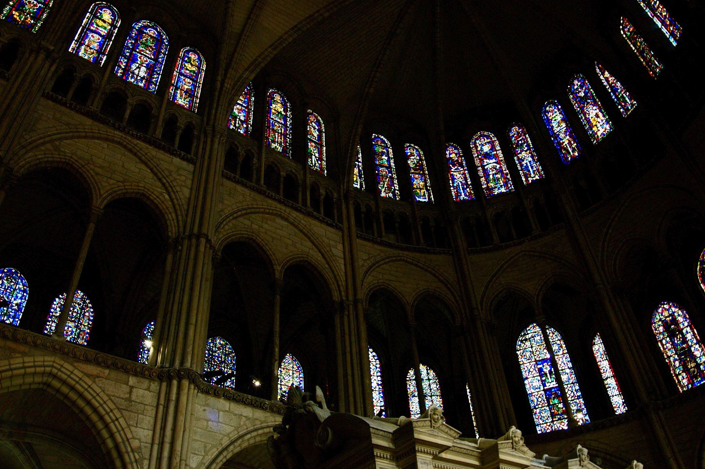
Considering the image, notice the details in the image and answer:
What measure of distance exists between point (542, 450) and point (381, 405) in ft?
15.7

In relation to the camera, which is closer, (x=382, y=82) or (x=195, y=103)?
(x=195, y=103)

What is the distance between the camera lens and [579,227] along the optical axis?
1737 centimetres

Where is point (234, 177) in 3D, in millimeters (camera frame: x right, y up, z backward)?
(-3067, 1471, -15596)

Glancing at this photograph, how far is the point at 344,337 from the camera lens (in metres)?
15.1

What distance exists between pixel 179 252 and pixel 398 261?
7.21 metres

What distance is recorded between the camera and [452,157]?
71.2ft

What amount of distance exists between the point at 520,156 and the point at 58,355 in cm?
1587

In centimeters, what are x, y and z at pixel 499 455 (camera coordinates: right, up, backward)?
(144, -217, -585)

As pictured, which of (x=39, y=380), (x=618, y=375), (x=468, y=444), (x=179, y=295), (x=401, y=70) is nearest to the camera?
(x=468, y=444)

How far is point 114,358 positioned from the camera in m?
10.7

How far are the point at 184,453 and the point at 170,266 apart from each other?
13.5ft

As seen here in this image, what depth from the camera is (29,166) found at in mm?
12163

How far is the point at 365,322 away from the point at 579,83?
1097 cm

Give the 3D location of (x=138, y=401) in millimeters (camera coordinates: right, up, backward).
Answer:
(-3771, -2948, -10529)

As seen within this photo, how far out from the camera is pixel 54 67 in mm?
13270

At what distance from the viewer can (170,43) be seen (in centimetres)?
1769

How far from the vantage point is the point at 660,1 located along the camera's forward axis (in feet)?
54.0

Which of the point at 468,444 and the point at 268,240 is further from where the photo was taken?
the point at 268,240

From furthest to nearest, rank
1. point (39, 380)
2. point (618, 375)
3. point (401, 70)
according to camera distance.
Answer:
1. point (401, 70)
2. point (618, 375)
3. point (39, 380)

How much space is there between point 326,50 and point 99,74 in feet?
25.1

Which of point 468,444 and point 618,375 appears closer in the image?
point 468,444

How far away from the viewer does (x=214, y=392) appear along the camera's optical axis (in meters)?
11.7
